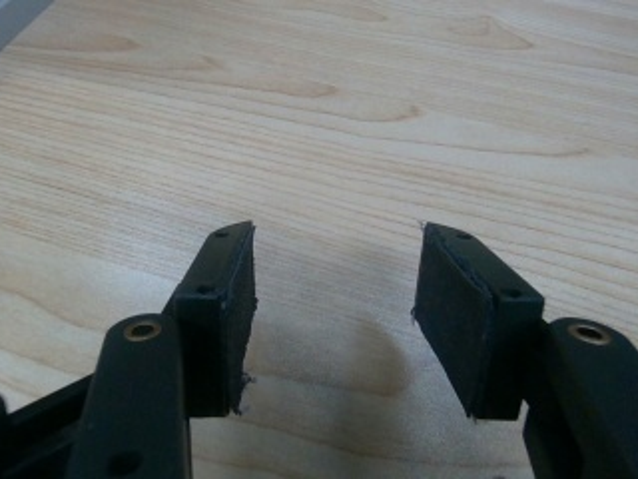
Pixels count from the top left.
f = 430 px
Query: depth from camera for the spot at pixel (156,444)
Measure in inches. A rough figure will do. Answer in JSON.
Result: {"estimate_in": 2}
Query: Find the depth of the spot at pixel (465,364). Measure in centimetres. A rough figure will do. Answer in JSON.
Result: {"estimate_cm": 8}
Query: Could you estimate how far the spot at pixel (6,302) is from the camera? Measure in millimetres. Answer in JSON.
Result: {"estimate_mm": 112}
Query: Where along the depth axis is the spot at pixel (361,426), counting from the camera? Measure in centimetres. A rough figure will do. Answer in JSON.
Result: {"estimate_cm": 11}
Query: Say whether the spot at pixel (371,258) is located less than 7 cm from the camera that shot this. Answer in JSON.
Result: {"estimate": false}
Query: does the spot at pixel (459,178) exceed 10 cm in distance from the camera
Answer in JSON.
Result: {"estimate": true}
